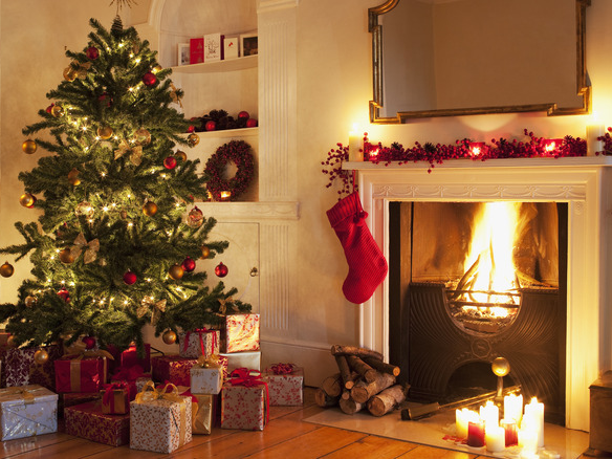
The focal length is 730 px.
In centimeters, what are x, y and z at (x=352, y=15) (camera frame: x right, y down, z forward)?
(27, -123, 419)

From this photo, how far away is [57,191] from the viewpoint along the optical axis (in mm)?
3628

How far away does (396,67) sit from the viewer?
401 cm

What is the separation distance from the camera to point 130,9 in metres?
4.96

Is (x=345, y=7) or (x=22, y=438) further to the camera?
(x=345, y=7)

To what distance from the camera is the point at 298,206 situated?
441cm

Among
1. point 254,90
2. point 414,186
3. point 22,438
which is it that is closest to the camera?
point 22,438

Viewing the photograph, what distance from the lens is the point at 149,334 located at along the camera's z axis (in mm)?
4990

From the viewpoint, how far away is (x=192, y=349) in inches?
149

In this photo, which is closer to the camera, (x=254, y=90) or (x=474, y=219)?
(x=474, y=219)

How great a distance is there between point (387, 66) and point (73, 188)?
71.0 inches

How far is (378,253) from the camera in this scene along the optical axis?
13.2 feet

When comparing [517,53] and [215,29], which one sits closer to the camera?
[517,53]

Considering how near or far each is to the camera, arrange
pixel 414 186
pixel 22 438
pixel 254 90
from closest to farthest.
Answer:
pixel 22 438, pixel 414 186, pixel 254 90

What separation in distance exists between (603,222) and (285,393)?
5.96ft

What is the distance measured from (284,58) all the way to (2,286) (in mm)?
2440

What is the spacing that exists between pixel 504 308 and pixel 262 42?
2.14 m

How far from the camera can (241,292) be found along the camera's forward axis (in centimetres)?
464

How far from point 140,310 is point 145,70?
1.25m

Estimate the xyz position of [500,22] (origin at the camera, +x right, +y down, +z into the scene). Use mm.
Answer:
(972, -1036, 3692)

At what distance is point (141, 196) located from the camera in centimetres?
373

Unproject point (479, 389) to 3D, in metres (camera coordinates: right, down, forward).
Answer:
(0.91, 0.84, 3.86)

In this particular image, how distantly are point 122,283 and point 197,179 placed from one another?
68 cm
